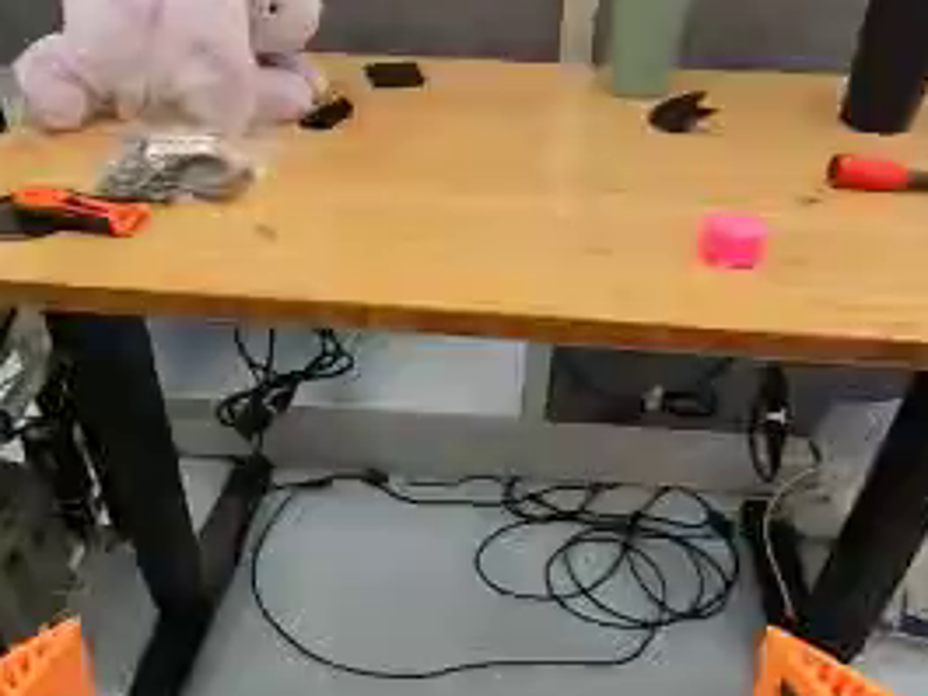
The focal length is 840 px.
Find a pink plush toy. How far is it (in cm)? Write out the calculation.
Location: (190, 40)
Opposite edges: (64, 24), (316, 24)
Size in pixels = 316 − 64 = 252 px
Physical size ≈ 24.4 cm
Distance from the camera = focal length × physical size ÷ size in pixels = 840 × 24.4 ÷ 252 = 81.3 cm
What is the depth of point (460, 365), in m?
1.37
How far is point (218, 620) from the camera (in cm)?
125.3
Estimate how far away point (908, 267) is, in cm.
64.8
